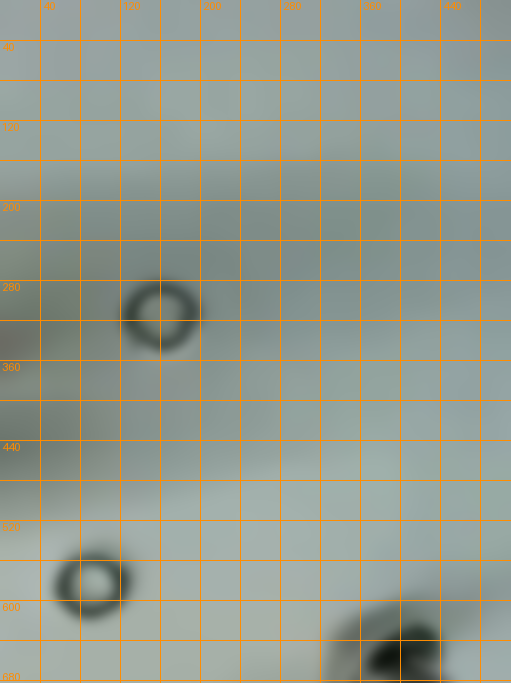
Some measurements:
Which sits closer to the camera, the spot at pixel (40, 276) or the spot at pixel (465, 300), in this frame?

The spot at pixel (40, 276).

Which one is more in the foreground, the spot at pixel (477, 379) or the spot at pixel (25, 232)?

The spot at pixel (25, 232).

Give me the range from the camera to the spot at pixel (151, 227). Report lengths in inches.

5.3 inches.

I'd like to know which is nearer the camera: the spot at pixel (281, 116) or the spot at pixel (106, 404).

The spot at pixel (106, 404).

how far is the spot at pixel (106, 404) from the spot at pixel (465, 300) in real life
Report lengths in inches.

4.9 inches.

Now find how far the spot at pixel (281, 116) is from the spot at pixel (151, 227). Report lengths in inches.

2.3 inches.

